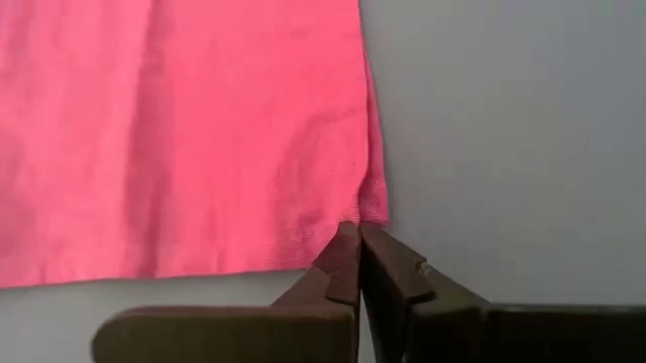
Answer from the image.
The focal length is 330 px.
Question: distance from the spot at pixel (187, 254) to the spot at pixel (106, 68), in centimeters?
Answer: Around 12.1 centimeters

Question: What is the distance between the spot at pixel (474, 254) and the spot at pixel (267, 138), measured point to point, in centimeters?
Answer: Around 9.4 centimeters

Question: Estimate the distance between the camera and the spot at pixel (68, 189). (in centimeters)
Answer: Around 16.1 centimeters

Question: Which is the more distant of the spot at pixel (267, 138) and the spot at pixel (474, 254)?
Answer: The spot at pixel (267, 138)

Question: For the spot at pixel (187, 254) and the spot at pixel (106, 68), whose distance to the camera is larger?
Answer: The spot at pixel (106, 68)

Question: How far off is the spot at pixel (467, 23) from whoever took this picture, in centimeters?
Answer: Around 14.0 centimeters

